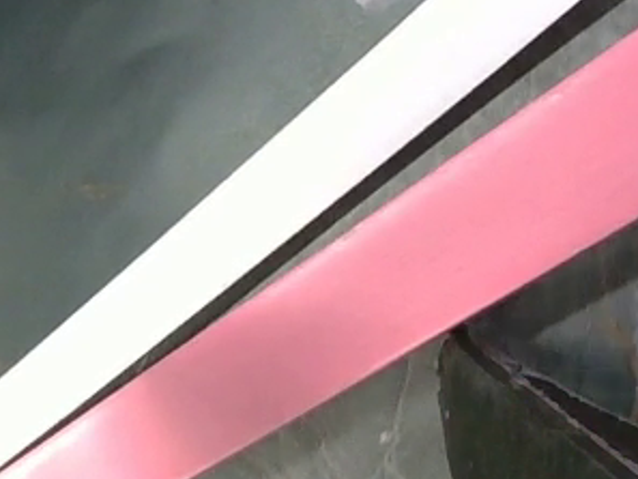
* **the surface at (598, 346) depth value (centimeters):** 14.6
* **camera depth of the surface at (432, 213) (centimeters):** 14.6
* **direct distance the surface at (37, 243)–the surface at (147, 443) (centimeters):** 5.0
* **the surface at (37, 243) camera distance (centimeters):** 19.4
* **depth to the surface at (22, 361) (centimeters):** 19.9
* **which nearer the surface at (147, 443) or the surface at (490, 450):** surface at (490, 450)
* **distance camera to the surface at (598, 374) (centimeters):** 14.6
